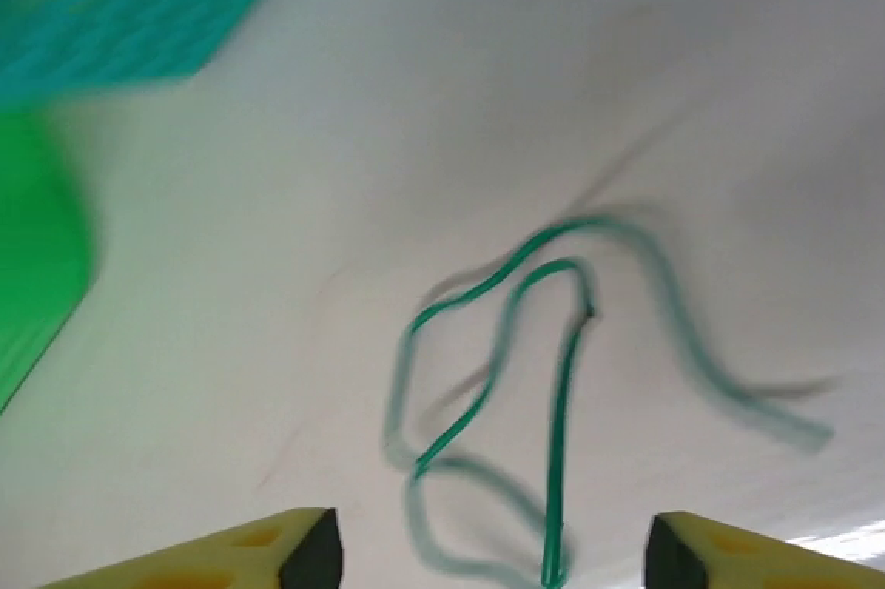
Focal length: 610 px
**Question:** Assuming the camera doesn't move, which way should the green basket located at (x=42, y=228) be pushed sideways so it sits in the horizontal centre of the image?
**Answer:** right

**Question:** Tell me whether the green basket located at (x=42, y=228) has to head closer to the camera or farther from the camera to reach the teal basket located at (x=85, y=20).
**Answer:** closer

**Question:** In this wrist camera shot, should the teal basket located at (x=85, y=20) be moved to the right or to the left to line up with the gripper?
**Answer:** right

**Question:** Which way, up or down in the image, would the teal basket located at (x=85, y=20) have to slide to end up at the green basket located at (x=42, y=228)?
**Answer:** down

